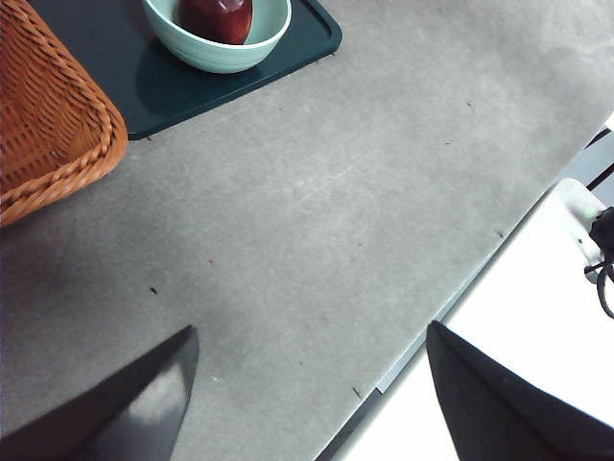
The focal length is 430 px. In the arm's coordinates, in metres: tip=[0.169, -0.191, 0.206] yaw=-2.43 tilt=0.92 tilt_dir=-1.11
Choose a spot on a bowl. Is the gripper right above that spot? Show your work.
Bowl: at (212, 57)
Going straight down, the gripper lands at: (228, 418)
Gap right in the image ≈ -0.042 m
Gap up in the image ≈ 0.254 m
Image right, in the arm's axes = (cos(yaw), sin(yaw)) = (cos(-2.43), sin(-2.43)) = (-0.757, -0.653)
Image up, in the arm's axes = (-sin(yaw), cos(yaw)) = (0.653, -0.757)
Move = gap right × image right + gap up × image up = -0.042 × (-0.757, -0.653) + 0.254 × (0.653, -0.757) = (0.198, -0.165) m
Goal = tip + move = (0.169, -0.191) + (0.198, -0.165) = (0.367, -0.356) m
Length of the move = √(0.198² + (-0.165)²) = 0.258 m
Lined up (within 0.02 m)? 0.258 ≥ 0.02, so no
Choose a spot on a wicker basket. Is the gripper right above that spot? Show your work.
Wicker basket: at (62, 130)
Going straight down, the gripper lands at: (228, 418)
Gap right in the image ≈ -0.129 m
Gap up in the image ≈ 0.168 m
Image right, in the arm's axes = (cos(yaw), sin(yaw)) = (cos(-2.43), sin(-2.43)) = (-0.757, -0.653)
Image up, in the arm's axes = (-sin(yaw), cos(yaw)) = (0.653, -0.757)
Move = gap right × image right + gap up × image up = -0.129 × (-0.757, -0.653) + 0.168 × (0.653, -0.757) = (0.207, -0.043) m
Goal = tip + move = (0.169, -0.191) + (0.207, -0.043) = (0.376, -0.234) m
Length of the move = √(0.207² + (-0.043)²) = 0.211 m
Lined up (within 0.02 m)? 0.211 ≥ 0.02, so no
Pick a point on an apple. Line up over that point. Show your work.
Apple: at (223, 21)
Going straight down, the gripper lands at: (228, 418)
Gap right in the image ≈ -0.038 m
Gap up in the image ≈ 0.285 m
Image right, in the arm's axes = (cos(yaw), sin(yaw)) = (cos(-2.43), sin(-2.43)) = (-0.757, -0.653)
Image up, in the arm's axes = (-sin(yaw), cos(yaw)) = (0.653, -0.757)
Move = gap right × image right + gap up × image up = -0.038 × (-0.757, -0.653) + 0.285 × (0.653, -0.757) = (0.215, -0.191) m
Goal = tip + move = (0.169, -0.191) + (0.215, -0.191) = (0.384, -0.382) m
Length of the move = √(0.215² + (-0.191)²) = 0.288 m
Lined up before moving (within 0.02 m)? 0.288 ≥ 0.02, so no
